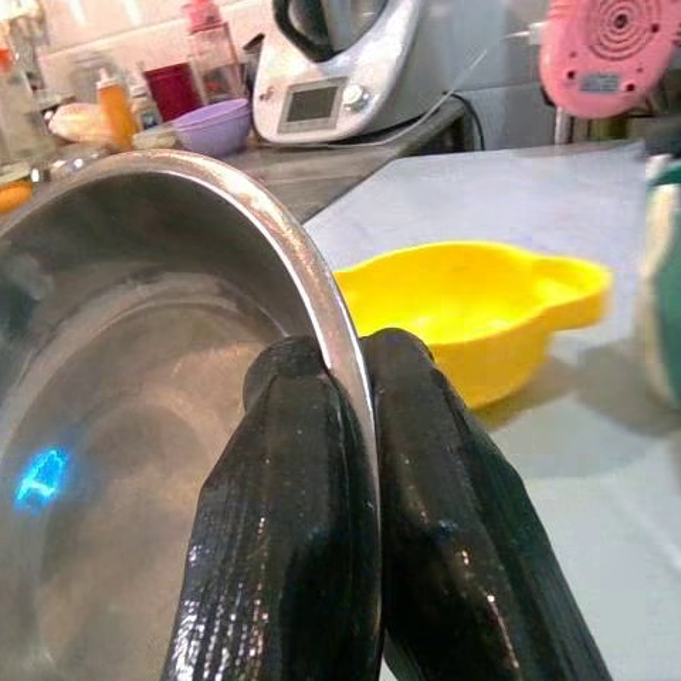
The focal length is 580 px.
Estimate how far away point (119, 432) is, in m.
0.159
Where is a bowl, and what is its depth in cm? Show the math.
Location: (216, 128)
Opposite edges: (182, 142), (251, 119)
Apparent span = sqrt((251 - 182)^2 + (142 - 119)^2) = 73 px
Physical span: about 12.9 cm
Distance from the camera = focal length * physical span / apparent span = 580 * 12.9 / 73 = 102.5 cm
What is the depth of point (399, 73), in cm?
84.8
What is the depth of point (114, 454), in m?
0.158
